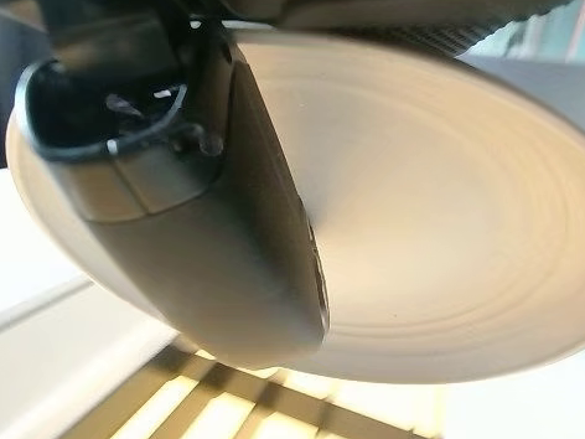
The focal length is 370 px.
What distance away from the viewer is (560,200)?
105mm

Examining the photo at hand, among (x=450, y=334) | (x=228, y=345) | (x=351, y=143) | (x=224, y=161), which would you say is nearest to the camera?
(x=224, y=161)

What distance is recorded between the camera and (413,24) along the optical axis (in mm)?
61

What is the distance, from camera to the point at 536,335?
14.8 centimetres

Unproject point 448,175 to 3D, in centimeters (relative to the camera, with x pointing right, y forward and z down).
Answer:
(5.1, 11.7, -1.4)

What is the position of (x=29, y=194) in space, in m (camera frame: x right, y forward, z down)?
(-0.107, 0.163, -0.010)

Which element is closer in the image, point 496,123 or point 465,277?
point 496,123

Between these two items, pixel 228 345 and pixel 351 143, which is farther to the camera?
pixel 351 143

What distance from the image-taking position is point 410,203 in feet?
0.435

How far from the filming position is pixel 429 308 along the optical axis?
171 millimetres

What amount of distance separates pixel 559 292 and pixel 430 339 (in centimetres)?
6.5

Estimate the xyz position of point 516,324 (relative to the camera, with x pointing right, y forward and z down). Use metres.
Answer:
(0.096, 0.152, 0.045)

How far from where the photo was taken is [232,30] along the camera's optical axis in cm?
6.6

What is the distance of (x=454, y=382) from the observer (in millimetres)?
183

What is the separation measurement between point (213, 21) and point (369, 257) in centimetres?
12.1

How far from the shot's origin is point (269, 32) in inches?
2.80

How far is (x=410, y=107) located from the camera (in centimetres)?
9.8

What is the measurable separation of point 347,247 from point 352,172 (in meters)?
0.040

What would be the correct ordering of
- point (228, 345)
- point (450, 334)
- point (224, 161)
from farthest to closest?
point (450, 334) → point (228, 345) → point (224, 161)

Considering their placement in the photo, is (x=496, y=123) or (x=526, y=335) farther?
(x=526, y=335)

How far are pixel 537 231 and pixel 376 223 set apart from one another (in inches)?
2.20

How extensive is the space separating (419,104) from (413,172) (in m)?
0.031

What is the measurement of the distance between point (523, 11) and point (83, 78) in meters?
0.072
